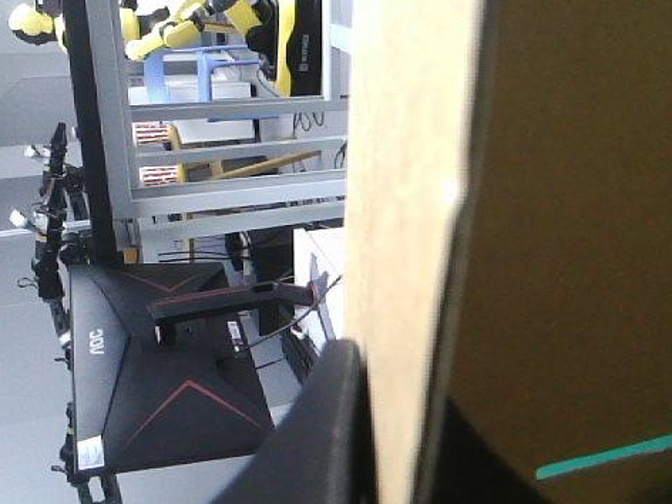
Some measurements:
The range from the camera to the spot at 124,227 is 102.3 centimetres.
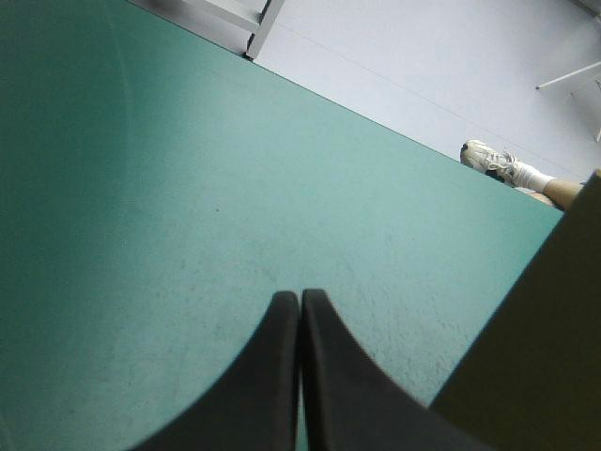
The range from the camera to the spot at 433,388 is 42.7 centimetres.
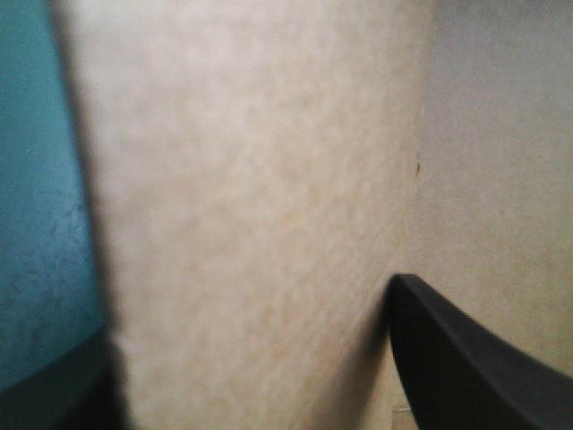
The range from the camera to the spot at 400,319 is 11.0 centimetres.
